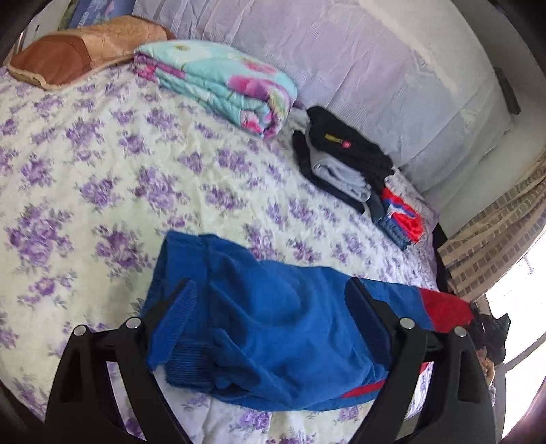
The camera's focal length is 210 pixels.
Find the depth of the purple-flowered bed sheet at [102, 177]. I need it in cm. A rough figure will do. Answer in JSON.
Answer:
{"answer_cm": 18}
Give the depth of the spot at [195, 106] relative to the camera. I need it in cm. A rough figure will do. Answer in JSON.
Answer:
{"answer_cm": 40}
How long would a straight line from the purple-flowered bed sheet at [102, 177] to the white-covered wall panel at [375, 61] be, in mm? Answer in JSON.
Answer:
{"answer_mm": 956}
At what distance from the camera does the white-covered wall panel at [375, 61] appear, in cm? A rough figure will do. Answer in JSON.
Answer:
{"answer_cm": 58}
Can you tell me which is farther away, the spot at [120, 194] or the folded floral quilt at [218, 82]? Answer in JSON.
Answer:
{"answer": "folded floral quilt at [218, 82]"}
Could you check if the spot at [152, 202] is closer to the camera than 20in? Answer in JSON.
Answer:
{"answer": true}
